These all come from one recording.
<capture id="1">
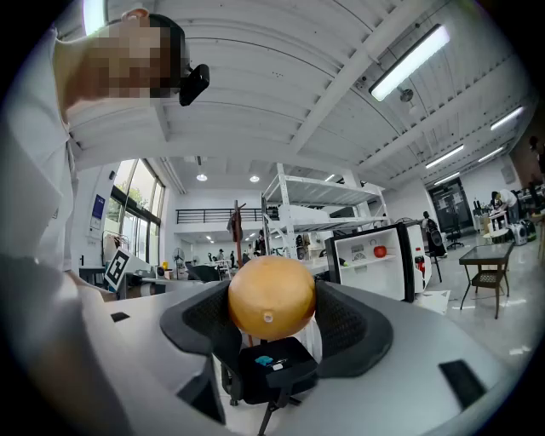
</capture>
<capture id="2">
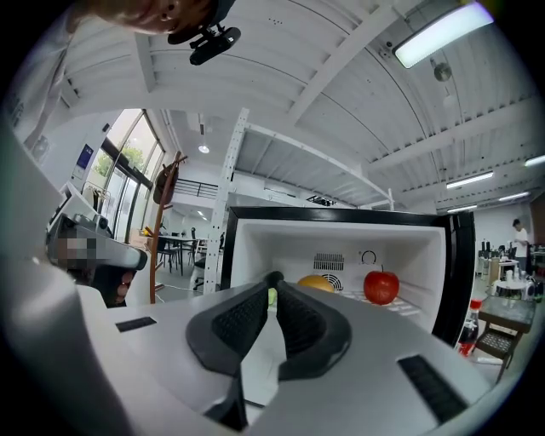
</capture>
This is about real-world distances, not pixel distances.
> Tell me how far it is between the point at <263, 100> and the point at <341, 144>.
About 1.42 metres.
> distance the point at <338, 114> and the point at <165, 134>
Estimated: 6.12 metres.
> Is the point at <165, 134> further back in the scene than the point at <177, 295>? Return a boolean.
true
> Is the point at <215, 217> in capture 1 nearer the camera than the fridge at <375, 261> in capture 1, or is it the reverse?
Pretty sure it's the fridge at <375, 261> in capture 1.
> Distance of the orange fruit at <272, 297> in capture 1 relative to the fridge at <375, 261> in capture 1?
Somewhere around 0.79 metres.
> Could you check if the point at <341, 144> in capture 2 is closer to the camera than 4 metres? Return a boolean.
true
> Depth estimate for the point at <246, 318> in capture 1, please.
0.08 metres or so.
